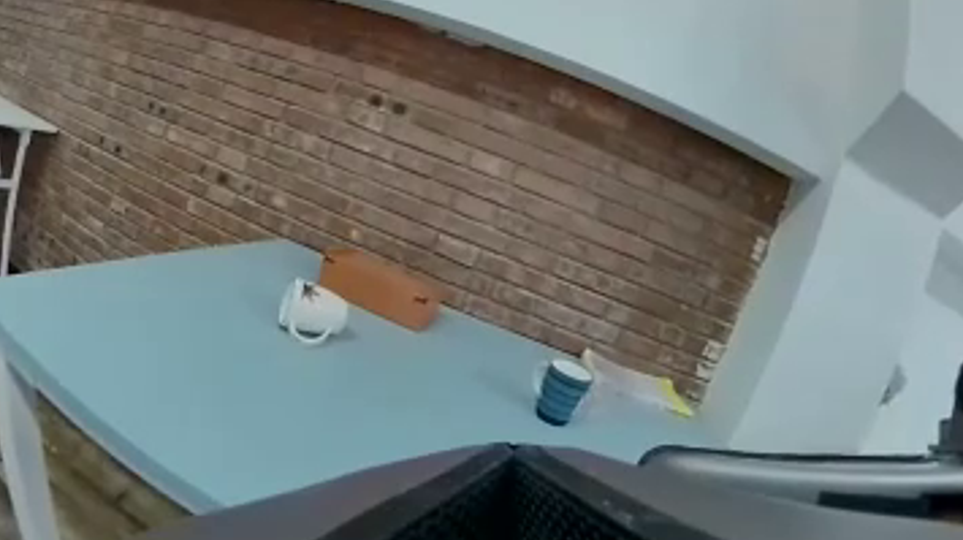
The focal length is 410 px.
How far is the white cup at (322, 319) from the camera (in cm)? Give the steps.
Real span: about 10.4 cm
Edge pixels: (283, 300), (344, 330)
Span in the image = sqrt((344 - 283)^2 + (330 - 300)^2) = 68 px
Depth = focal length * real span / span in the image = 410 * 10.4 / 68 = 62.7 cm
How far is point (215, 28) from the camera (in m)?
1.025
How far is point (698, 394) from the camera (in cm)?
103.2
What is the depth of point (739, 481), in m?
0.090
